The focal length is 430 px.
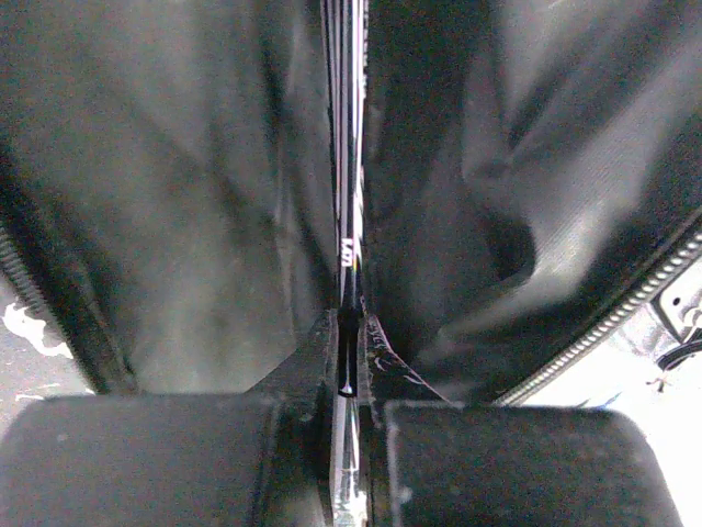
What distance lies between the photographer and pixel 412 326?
0.238 m

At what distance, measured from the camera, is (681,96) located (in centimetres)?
23.0

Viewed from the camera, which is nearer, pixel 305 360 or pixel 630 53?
pixel 305 360

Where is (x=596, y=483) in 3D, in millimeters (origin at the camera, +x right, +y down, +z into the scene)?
(17, 15, 30)

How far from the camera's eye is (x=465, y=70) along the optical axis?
20.3 centimetres

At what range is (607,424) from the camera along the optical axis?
0.032 metres

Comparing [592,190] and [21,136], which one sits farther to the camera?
[592,190]

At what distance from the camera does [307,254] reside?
210 mm

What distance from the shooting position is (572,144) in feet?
0.754

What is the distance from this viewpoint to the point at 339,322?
0.133m

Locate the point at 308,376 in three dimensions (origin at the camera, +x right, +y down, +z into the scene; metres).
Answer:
(-0.009, 0.022, 0.089)

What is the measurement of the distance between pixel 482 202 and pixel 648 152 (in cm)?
10.2

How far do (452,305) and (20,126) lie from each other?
215 mm

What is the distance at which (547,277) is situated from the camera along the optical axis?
0.246m

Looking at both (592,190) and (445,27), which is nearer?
(445,27)

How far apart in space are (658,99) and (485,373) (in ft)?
0.589

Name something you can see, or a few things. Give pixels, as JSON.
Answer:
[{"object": "thin black racket shaft", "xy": [348, 165]}]

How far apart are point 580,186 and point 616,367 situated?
0.132m
